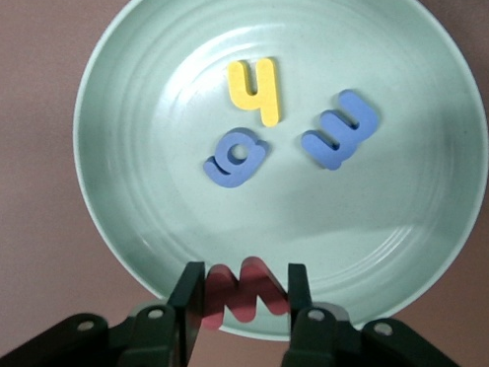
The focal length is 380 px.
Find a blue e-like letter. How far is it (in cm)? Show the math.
Position in the image: (340, 128)
Edges: (315, 159), (366, 102)
Apparent size = √((366 − 315)² + (159 − 102)²) = 76 px
Actual size ≈ 3.7 cm
Depth = focal length × actual size ÷ apparent size = 380 × 3.7 ÷ 76 = 18.5 cm
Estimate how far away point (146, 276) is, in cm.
21.6
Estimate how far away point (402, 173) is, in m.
0.20
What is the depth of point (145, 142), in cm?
21.0
